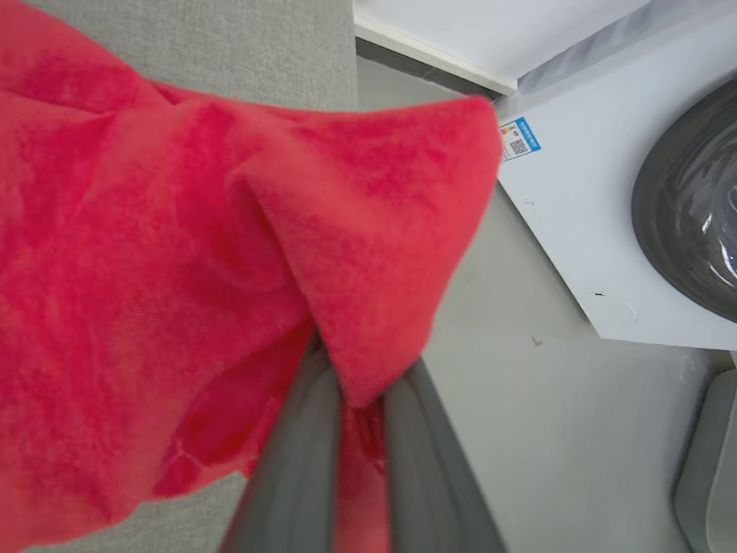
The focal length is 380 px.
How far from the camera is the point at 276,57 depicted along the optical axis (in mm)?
194

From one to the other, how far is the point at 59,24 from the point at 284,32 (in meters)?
0.109

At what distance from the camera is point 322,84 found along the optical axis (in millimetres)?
212

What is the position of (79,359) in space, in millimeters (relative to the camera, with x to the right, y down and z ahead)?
(-98, 28, 122)

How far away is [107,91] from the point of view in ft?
0.422

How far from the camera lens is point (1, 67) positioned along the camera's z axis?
112 millimetres

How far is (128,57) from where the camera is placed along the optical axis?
5.82 inches

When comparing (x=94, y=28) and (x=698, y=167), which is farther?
(x=698, y=167)

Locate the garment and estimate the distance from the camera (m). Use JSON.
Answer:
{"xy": [94, 269], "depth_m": 0.122}

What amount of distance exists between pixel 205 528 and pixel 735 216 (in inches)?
29.59

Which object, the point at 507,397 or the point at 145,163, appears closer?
the point at 145,163

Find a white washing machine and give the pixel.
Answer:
(632, 193)

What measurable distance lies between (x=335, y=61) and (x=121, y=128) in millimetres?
143

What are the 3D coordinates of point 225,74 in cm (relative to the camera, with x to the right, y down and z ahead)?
(-6.8, -9.7, 17.4)

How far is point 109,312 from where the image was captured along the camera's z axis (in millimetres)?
123

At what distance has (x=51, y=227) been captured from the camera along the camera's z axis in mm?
119

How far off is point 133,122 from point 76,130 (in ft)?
0.059

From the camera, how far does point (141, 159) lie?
119 millimetres

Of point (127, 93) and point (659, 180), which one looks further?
point (659, 180)
